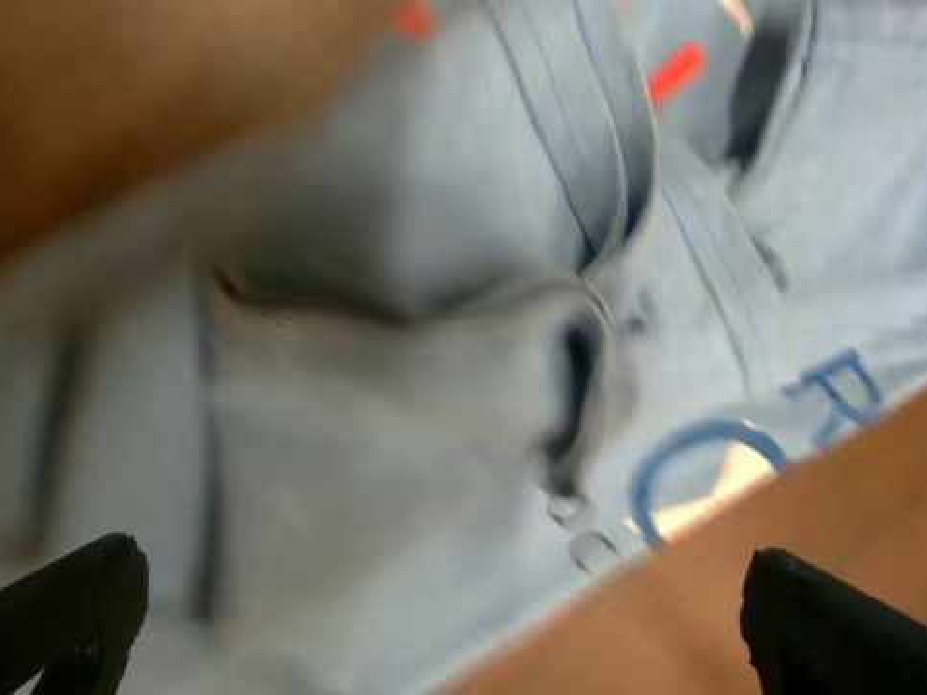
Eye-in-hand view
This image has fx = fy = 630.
Compute the distance along the gripper's forward axis from the finger tips to the grey garment located at <414, 553>.
Answer: 7.4cm.
How far is the grey garment located at <414, 553> laterally from where the fingertips are?
Answer: Left 1.0cm.
